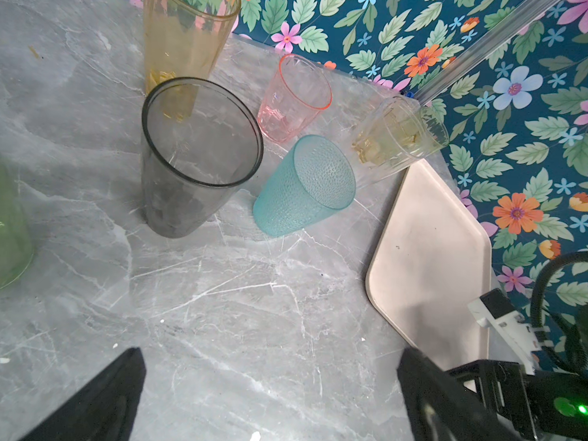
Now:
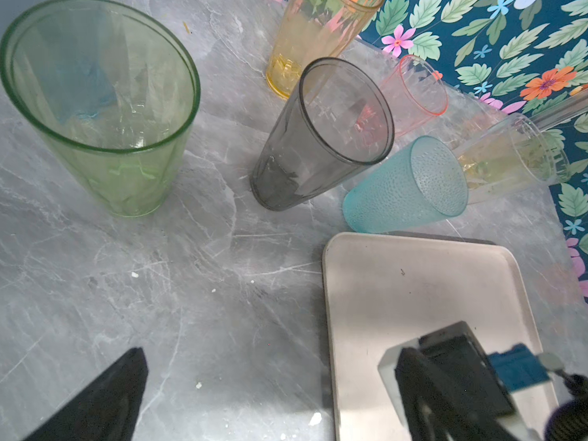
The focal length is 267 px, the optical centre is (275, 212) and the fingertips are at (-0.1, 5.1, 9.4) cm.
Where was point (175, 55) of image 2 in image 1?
out of view
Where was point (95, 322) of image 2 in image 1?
out of view
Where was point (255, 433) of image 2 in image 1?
out of view
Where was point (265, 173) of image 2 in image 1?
[153, 201]
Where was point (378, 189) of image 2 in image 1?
[275, 194]
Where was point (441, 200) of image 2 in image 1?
[330, 195]
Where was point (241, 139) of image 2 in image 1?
[126, 168]
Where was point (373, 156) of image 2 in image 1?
[243, 174]
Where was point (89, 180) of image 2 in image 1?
out of view
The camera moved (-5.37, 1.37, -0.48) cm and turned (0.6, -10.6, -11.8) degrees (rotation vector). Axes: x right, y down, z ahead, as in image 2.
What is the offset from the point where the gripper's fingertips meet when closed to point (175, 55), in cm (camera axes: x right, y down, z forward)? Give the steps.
Same point in image 1: out of view, so can't triangulate
Depth ≈ 15.6 cm
Right of the camera ≈ -5.8 cm
Down from the camera ≈ -8.6 cm
Offset = (right, down, depth) - fingertips = (-5.8, -8.6, 15.6) - (-0.1, 5.1, 9.4) = (-5.7, -13.7, 6.2) cm
Between the fingers? no
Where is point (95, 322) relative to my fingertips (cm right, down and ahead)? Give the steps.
Same point in image 1: out of view, so can't triangulate
Depth ≈ 21.3 cm
Right of the camera ≈ -14.3 cm
Down from the camera ≈ 8.2 cm
Offset = (right, down, depth) - fingertips = (-14.3, 8.2, 21.3) - (-0.1, 5.1, 9.4) = (-14.2, 3.1, 11.9) cm
Between the fingers? no
